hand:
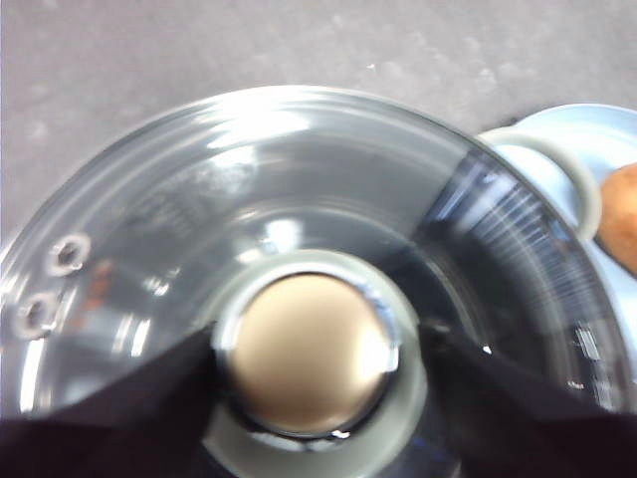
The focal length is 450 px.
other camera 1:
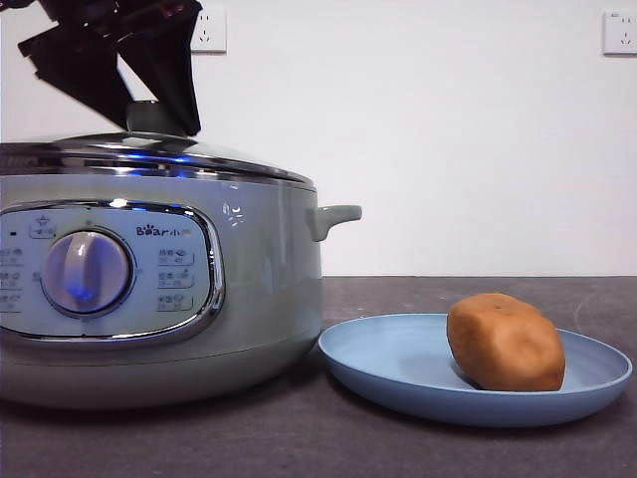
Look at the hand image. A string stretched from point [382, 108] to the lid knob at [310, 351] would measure 13.4cm.
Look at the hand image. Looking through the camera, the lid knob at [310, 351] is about 11.5cm away.
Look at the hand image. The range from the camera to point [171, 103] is 36.1cm.
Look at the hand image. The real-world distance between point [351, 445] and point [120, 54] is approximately 37.1cm.
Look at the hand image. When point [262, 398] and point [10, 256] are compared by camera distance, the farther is point [10, 256].
